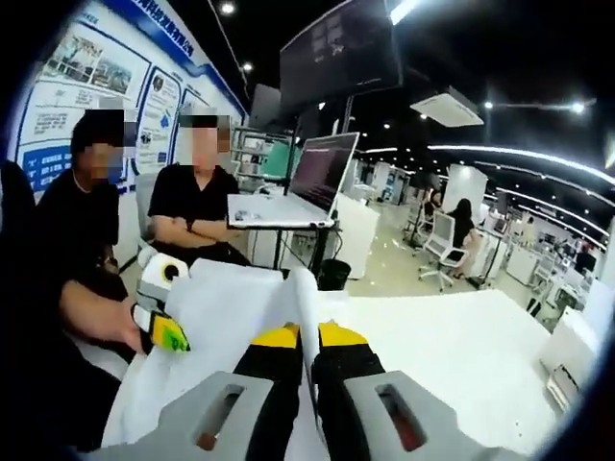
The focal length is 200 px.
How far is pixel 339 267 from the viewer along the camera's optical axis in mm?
1720

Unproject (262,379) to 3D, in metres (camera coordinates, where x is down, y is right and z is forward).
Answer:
(0.051, -0.016, 0.055)

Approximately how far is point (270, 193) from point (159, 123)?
143.0 centimetres

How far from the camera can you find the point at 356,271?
2.127 m

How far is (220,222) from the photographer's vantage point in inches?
34.31

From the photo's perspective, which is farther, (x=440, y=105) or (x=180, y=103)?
(x=440, y=105)

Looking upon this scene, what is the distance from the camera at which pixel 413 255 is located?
3.434 m

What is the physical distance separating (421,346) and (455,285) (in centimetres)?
302.7

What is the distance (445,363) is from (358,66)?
2.279ft

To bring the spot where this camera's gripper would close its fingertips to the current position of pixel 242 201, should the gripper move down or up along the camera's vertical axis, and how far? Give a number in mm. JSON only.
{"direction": "up", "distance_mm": 156}

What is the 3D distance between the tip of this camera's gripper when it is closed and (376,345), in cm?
26.7

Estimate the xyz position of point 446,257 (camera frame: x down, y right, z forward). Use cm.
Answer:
(32.4, 180.4, 218.3)

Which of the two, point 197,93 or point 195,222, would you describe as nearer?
point 195,222

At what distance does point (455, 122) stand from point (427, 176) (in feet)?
5.136

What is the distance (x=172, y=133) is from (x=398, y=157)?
214.47 inches

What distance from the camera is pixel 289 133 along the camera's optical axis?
1.357 m

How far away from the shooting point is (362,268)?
2.120 meters

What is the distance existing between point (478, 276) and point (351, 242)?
2734 millimetres

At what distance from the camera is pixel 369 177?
17.618ft

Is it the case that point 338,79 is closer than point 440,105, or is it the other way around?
point 338,79

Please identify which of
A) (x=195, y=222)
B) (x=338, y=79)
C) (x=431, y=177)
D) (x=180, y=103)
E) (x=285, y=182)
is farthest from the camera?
(x=431, y=177)

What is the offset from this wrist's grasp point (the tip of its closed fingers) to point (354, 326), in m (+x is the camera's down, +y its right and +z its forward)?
(0.129, 0.079, 0.235)

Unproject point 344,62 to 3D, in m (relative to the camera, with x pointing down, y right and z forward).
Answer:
(-0.466, 0.099, 0.401)

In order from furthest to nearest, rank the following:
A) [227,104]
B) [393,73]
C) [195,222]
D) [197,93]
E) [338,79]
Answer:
[227,104] > [197,93] > [195,222] > [338,79] > [393,73]

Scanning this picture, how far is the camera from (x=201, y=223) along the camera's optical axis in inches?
32.42

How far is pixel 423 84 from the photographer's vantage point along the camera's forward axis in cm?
203.9

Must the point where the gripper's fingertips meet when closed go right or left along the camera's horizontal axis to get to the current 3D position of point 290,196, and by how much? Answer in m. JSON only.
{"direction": "left", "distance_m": 0.077}
